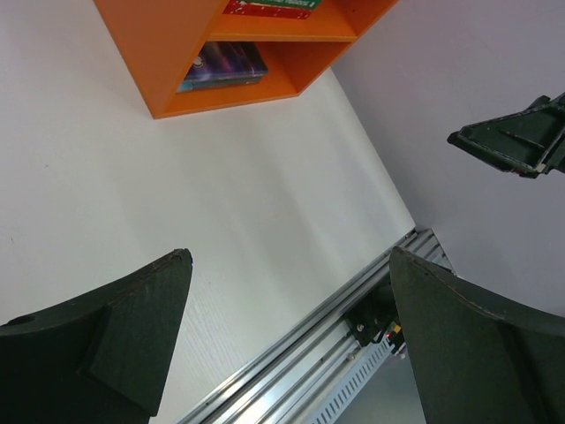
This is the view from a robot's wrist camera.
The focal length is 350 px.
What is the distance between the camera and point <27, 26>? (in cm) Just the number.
47.4

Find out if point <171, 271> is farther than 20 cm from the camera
nope

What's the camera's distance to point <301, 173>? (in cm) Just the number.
68.7

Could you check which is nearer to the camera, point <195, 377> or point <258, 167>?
point <195, 377>

